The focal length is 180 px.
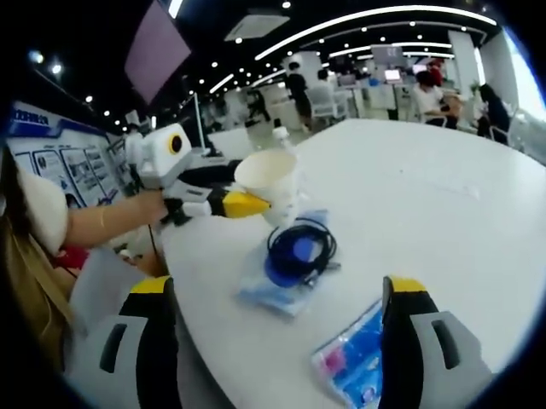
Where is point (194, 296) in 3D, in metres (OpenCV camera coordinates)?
(-0.153, 0.180, 0.279)

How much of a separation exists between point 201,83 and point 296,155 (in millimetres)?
5395

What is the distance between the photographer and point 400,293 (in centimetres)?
6.5

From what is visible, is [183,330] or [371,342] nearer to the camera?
[371,342]

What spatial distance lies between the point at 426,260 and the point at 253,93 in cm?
526.6

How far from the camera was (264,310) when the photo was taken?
0.230 metres

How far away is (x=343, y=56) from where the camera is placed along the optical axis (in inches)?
90.59

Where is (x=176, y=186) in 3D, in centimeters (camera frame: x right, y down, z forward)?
(-12.4, -1.8, 19.8)

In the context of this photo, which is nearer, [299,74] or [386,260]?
[386,260]

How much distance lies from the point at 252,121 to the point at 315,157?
15.466 ft

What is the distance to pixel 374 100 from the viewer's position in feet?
11.824

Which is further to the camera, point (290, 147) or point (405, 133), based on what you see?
point (405, 133)

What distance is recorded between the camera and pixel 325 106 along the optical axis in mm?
2504

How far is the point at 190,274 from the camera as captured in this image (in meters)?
0.331

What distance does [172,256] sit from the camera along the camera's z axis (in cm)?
40.1

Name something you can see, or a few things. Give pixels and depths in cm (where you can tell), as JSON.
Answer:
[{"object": "white table", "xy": [426, 196], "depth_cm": 29.6}, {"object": "plastic pouch", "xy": [281, 294], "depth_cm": 23.8}, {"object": "coiled black cable", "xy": [300, 247]}]

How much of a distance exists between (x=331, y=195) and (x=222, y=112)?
5020 mm

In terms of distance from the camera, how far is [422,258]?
0.202 metres
